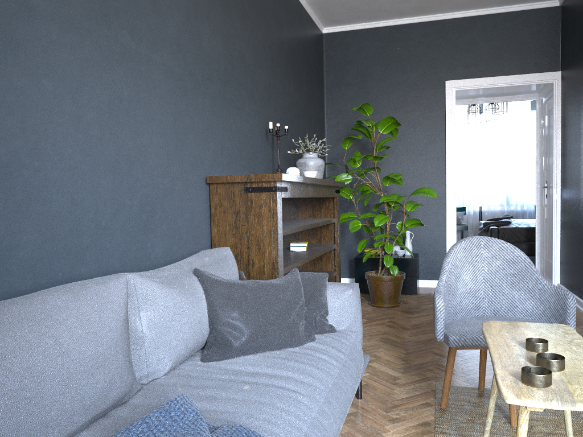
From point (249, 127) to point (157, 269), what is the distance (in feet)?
5.91

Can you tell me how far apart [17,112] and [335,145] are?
15.0 feet

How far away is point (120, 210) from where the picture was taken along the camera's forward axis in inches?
83.4

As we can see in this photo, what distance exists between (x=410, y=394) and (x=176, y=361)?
1.38 m

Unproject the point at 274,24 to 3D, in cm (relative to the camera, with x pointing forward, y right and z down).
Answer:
(415, -14, -166)

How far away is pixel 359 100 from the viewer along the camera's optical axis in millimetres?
5807

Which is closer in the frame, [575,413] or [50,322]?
[50,322]

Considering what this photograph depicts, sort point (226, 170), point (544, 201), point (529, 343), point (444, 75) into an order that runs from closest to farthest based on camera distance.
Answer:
point (529, 343) < point (226, 170) < point (444, 75) < point (544, 201)

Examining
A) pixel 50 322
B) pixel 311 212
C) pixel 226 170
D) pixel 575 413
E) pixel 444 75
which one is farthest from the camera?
pixel 444 75

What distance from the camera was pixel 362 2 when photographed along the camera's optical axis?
201 inches

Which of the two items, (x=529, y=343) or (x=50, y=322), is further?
(x=529, y=343)

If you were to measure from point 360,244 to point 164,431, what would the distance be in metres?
3.89

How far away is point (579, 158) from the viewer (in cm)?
454

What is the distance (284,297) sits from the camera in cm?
208

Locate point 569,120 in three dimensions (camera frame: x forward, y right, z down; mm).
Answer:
(4869, 2683, -1020)

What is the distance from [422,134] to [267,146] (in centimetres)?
240

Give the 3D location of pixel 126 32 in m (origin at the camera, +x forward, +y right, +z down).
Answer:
(2.17, -0.71, -0.83)

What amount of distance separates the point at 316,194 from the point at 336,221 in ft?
2.75

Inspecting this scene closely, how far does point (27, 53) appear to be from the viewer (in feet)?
5.40

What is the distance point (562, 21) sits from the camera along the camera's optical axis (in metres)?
5.13

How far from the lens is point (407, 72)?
564cm

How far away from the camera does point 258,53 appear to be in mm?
3759

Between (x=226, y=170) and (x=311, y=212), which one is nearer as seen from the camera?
(x=226, y=170)
